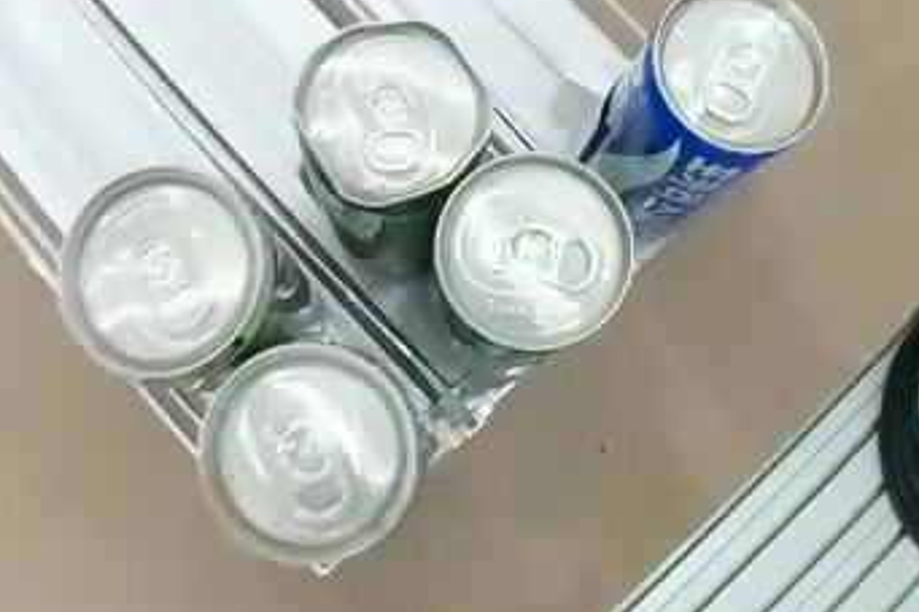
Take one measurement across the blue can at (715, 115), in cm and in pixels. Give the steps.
Real size ≈ 4.5 cm
Edge pixels: (655, 33), (753, 165)
Apparent size = sqrt((753 - 655)^2 + (165 - 33)^2) = 164 px
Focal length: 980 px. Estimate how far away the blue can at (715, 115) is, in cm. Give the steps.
Depth = focal length * real size / apparent size = 980 * 4.5 / 164 = 26.9 cm
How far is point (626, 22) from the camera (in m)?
0.397
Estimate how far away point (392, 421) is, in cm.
23.3
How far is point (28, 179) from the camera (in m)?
0.352
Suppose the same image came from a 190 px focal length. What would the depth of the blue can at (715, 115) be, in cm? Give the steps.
Depth = focal length * real size / apparent size = 190 * 4.5 / 164 = 5.2 cm
